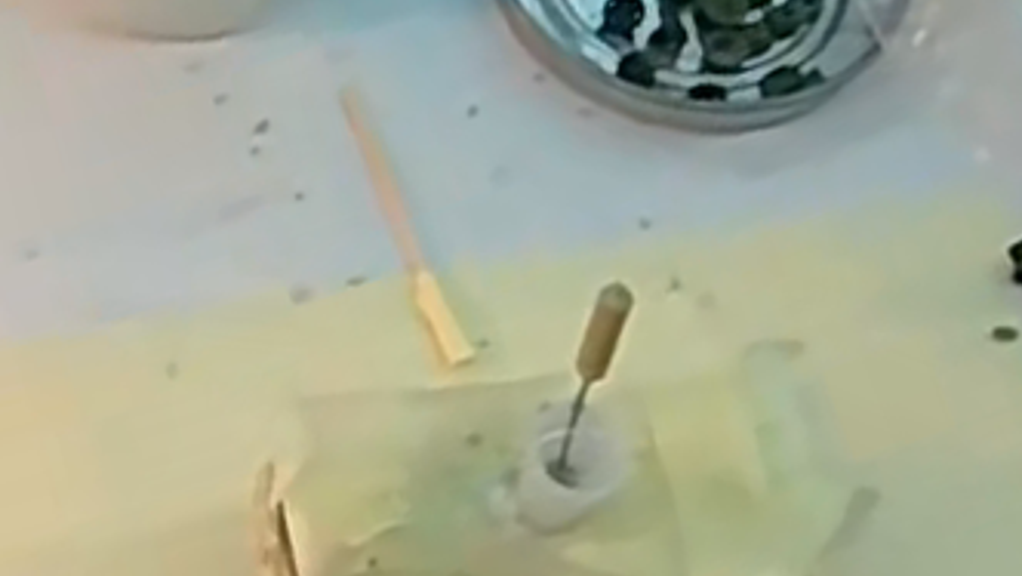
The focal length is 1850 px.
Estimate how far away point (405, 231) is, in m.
0.322
